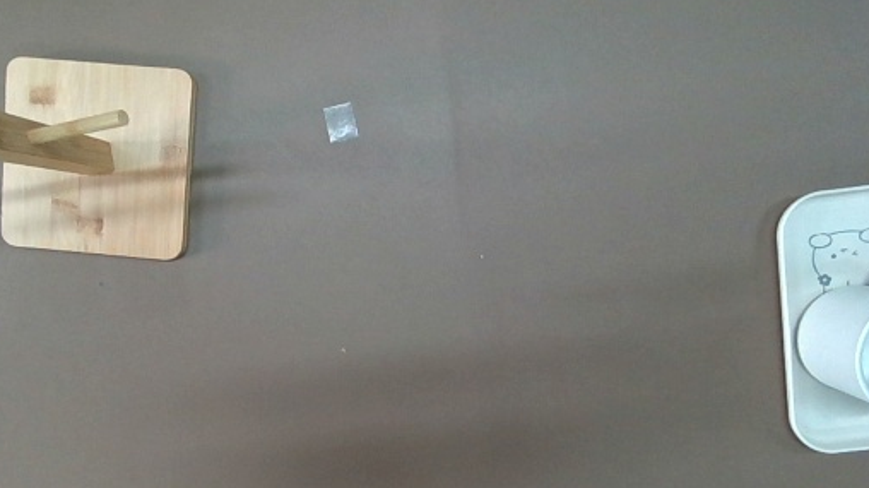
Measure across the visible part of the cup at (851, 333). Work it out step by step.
Real size ≈ 8.7 cm
Edge pixels: (851, 286), (851, 396)
Apparent size = 396 − 286 = 110 px
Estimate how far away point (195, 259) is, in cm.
57.0
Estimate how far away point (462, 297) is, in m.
0.562
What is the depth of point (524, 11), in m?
0.536
